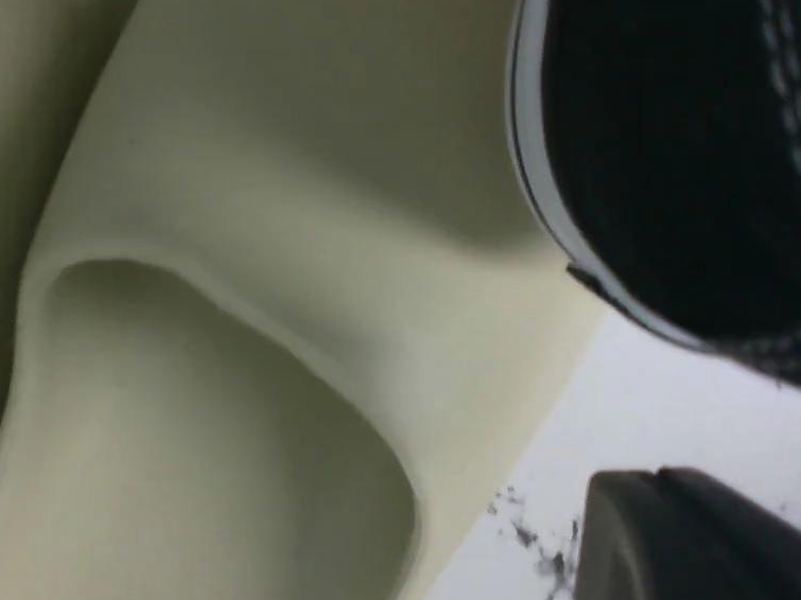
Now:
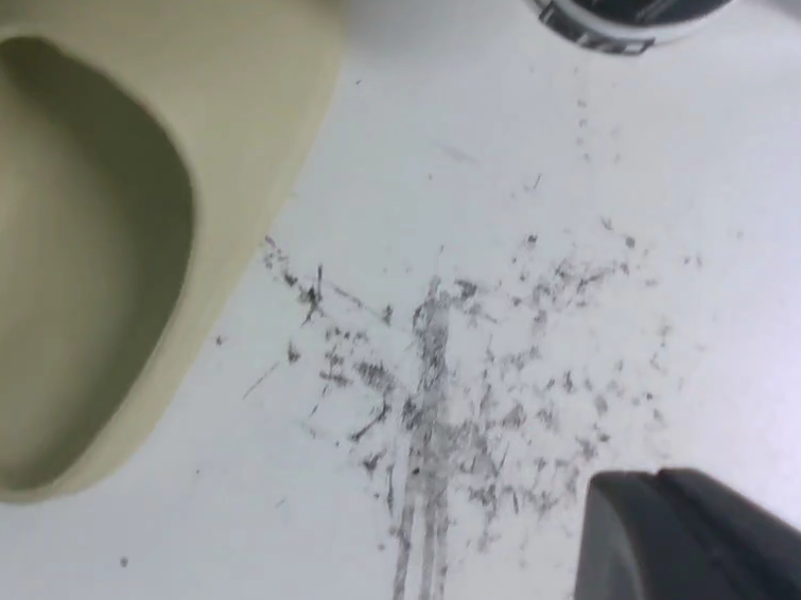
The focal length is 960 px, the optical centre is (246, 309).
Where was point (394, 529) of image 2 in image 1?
out of view
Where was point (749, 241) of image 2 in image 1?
out of view
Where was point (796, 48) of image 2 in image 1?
out of view
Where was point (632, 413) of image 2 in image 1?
out of view
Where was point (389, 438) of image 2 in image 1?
out of view
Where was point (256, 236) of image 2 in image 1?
[488, 500]
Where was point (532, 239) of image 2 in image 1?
out of view
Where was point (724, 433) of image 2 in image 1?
out of view
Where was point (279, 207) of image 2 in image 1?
[525, 440]
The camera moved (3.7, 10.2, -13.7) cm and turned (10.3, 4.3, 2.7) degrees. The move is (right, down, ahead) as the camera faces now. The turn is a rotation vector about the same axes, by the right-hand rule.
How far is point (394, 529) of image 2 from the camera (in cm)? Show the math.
In image 1: out of view, so can't triangulate
Depth ≈ 35.0 cm
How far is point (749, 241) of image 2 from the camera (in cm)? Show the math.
In image 1: out of view, so can't triangulate
Depth ≈ 34.5 cm
